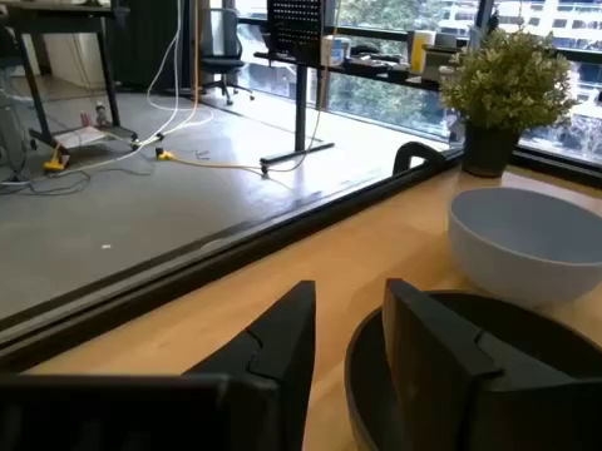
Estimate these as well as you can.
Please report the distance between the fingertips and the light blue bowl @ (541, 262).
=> around 0.261 meters
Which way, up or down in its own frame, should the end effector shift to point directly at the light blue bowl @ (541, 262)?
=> down
